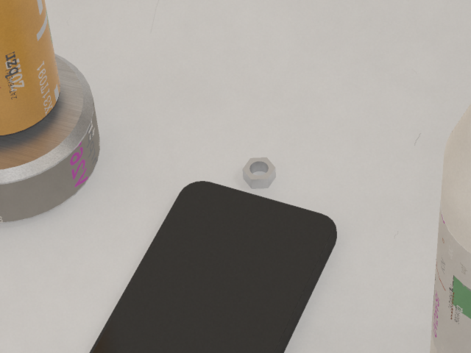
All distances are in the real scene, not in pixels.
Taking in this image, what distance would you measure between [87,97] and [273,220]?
0.330 ft

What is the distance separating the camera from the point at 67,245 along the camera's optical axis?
0.721m

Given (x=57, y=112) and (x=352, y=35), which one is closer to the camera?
(x=57, y=112)

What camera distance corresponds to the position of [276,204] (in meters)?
0.720

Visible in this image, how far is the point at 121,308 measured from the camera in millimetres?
687

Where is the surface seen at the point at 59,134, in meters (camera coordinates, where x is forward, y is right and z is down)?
(0.717, -0.076, -0.018)

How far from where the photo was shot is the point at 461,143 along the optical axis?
21.53 inches

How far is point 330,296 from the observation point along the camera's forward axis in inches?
27.39

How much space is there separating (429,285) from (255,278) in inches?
2.90

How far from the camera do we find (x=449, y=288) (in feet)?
1.932

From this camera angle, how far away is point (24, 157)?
709 millimetres

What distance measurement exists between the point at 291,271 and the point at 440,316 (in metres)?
0.101

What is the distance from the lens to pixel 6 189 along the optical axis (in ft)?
2.325

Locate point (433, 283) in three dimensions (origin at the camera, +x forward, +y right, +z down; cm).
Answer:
(69.8, 8.4, 4.5)

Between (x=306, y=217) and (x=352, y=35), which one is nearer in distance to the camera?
(x=306, y=217)

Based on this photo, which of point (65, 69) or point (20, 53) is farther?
point (65, 69)

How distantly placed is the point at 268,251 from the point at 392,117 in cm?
10.2

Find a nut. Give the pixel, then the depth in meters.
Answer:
(256,167), 0.741 meters
